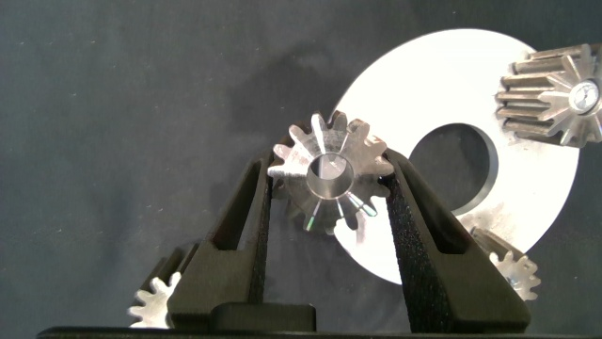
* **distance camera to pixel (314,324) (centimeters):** 6
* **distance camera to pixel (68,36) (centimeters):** 14
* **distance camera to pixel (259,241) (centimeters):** 8
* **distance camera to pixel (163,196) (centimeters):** 16
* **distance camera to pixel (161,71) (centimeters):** 15
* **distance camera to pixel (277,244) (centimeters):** 17
